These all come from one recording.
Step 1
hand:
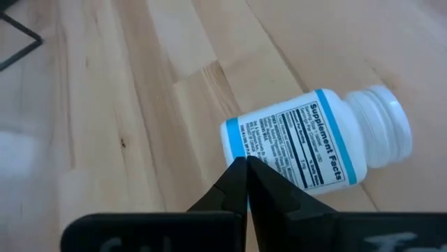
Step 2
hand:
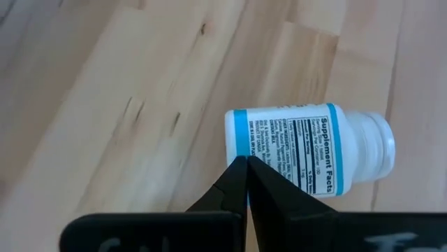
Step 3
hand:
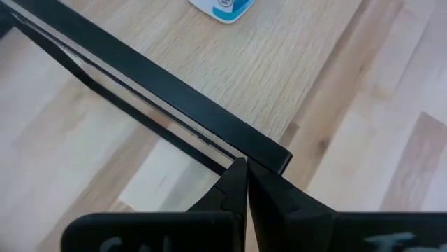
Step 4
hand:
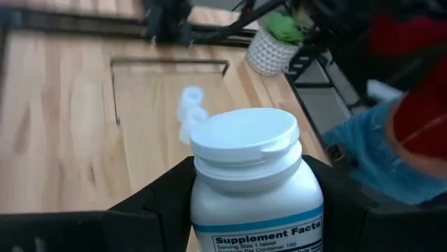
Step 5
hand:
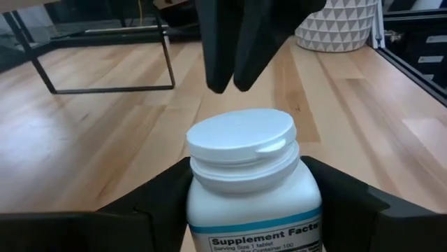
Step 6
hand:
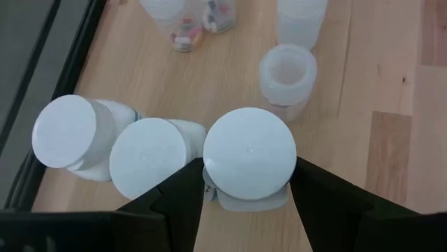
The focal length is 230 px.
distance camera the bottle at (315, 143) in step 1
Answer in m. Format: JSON {"answer_m": 0.098}
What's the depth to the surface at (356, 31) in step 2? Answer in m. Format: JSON {"answer_m": 0.157}
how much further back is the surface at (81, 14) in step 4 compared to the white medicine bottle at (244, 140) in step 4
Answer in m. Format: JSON {"answer_m": 0.505}
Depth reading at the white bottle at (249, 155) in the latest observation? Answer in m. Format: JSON {"answer_m": 0.098}
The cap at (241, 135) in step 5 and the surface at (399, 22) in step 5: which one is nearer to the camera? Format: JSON {"answer": "cap at (241, 135) in step 5"}
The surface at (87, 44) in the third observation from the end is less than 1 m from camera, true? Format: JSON {"answer": true}
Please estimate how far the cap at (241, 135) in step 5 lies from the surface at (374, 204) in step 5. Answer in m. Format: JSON {"answer_m": 0.043}
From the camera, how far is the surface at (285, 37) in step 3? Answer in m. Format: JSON {"answer_m": 0.310}
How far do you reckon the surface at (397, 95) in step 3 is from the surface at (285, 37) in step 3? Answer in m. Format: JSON {"answer_m": 0.174}
